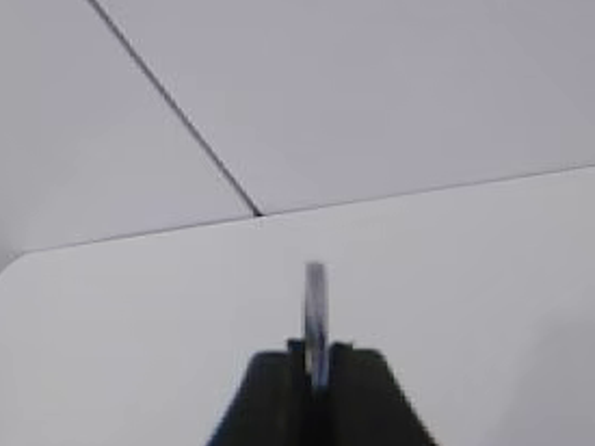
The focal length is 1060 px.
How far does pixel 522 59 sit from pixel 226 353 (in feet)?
0.78

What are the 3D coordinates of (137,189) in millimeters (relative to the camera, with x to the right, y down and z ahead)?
(-111, -23, 737)

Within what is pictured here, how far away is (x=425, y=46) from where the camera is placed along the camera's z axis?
1.764 ft

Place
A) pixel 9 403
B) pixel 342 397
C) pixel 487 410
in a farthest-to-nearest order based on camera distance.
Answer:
pixel 9 403, pixel 487 410, pixel 342 397

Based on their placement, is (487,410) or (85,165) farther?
(85,165)

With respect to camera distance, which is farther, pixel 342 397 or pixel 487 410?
pixel 487 410

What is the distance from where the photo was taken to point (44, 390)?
69.0 centimetres

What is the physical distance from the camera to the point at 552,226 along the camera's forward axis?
1.790ft

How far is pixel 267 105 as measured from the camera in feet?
2.02

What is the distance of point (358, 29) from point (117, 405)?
26.7cm

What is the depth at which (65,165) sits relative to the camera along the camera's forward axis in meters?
0.74

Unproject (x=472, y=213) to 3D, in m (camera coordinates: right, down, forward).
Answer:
(0.097, -0.005, 0.587)

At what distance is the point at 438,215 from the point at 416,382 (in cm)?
11.7

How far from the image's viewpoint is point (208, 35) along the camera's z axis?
1.929 feet

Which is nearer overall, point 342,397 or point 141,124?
point 342,397

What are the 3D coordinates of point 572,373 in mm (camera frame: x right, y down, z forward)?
(123, 67, 474)

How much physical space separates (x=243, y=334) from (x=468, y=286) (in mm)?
144

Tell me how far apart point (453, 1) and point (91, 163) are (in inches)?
12.45

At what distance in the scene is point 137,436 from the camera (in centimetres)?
60.6

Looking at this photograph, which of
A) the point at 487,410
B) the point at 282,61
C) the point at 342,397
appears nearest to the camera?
the point at 342,397

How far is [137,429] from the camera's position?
0.61 m

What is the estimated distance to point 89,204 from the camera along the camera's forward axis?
774mm

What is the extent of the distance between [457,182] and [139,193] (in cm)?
24.0
